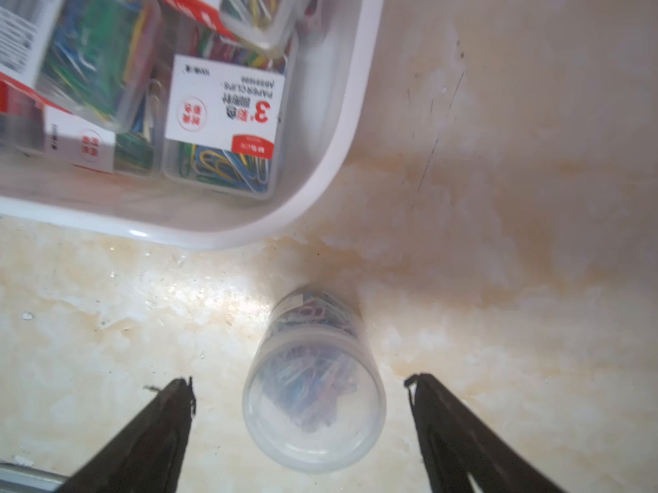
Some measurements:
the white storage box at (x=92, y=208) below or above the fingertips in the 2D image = above
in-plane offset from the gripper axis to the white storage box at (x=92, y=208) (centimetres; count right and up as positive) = (-7, 5)
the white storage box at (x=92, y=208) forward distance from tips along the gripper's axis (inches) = 1
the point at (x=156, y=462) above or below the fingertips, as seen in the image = below
